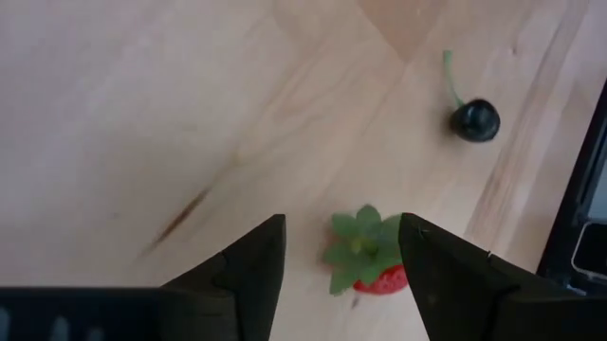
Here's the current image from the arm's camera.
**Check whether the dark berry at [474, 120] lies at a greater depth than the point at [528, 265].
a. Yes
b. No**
b

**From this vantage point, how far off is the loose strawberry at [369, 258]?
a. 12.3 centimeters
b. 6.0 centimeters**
a

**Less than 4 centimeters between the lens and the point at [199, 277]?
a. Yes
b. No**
b

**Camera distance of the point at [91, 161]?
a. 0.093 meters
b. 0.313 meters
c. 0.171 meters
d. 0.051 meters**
a

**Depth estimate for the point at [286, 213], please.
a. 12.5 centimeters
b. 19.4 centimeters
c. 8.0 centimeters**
a

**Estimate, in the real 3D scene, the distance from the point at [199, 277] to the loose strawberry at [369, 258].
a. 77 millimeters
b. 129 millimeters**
a

